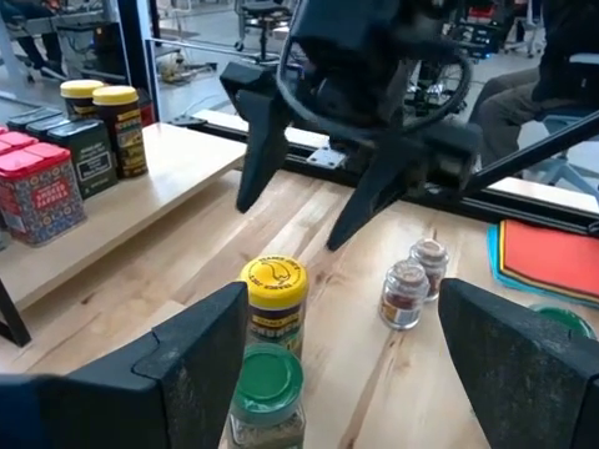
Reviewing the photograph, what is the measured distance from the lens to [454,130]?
0.753ft

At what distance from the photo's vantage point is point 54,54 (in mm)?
3464

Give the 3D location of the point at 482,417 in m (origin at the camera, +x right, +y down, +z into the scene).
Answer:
(0.039, 0.041, 0.084)

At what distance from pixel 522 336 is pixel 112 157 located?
0.51 meters

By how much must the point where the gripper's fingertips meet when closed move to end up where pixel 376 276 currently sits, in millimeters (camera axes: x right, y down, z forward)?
(77, 39, 352)

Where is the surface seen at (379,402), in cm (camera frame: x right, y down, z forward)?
(6.6, 14.6, 33.0)

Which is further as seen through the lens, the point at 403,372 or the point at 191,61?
the point at 191,61

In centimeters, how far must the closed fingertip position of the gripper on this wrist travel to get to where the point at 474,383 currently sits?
3.8

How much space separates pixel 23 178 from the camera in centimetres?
36.6

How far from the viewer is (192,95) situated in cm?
346.7

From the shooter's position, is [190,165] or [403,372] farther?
[190,165]

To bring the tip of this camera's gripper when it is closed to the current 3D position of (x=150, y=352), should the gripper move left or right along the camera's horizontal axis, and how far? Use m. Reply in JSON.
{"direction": "left", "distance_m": 0.035}

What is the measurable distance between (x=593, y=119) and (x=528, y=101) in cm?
183.5

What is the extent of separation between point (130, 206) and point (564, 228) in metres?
0.56

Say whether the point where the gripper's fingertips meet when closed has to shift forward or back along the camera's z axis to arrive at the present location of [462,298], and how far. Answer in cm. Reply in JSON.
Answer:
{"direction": "back", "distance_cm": 1.8}

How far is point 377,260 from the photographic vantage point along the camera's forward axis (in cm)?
48.6

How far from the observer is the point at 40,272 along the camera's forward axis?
1.215ft

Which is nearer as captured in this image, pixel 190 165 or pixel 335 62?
pixel 335 62

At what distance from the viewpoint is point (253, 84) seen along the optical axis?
0.901 feet

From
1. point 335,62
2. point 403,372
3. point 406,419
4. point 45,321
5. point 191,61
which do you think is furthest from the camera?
point 191,61

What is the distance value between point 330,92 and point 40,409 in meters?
0.25

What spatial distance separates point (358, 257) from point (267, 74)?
0.890ft

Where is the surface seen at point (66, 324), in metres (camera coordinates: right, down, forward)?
(-0.219, 0.095, 0.378)

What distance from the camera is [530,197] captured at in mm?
591

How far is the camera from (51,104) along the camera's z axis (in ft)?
10.28

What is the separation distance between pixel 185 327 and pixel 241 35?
3.98 meters

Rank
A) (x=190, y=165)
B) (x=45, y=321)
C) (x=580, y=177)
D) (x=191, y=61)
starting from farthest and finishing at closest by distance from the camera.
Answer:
(x=191, y=61), (x=580, y=177), (x=190, y=165), (x=45, y=321)
